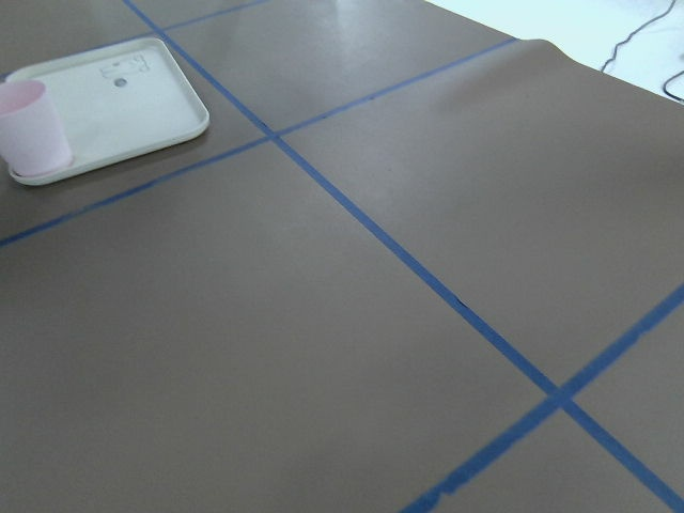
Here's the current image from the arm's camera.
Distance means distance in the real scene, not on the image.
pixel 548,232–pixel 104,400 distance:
0.377 m
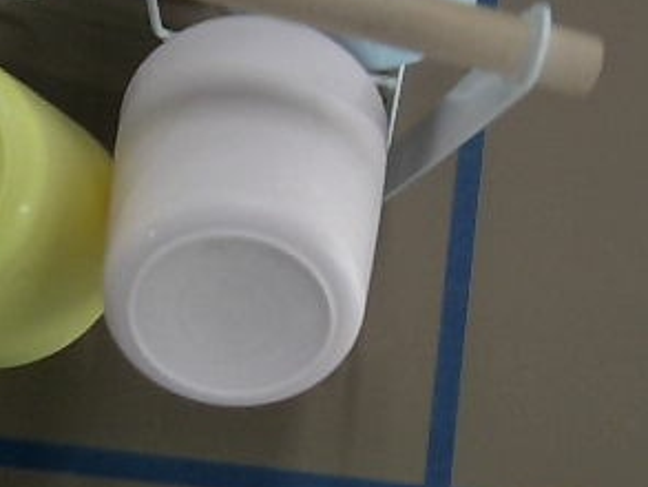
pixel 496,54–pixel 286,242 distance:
0.059 m
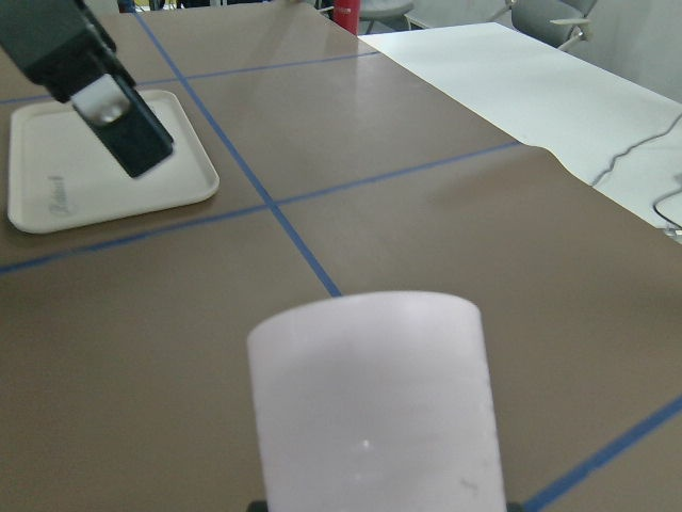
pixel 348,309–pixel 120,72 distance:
0.335 m
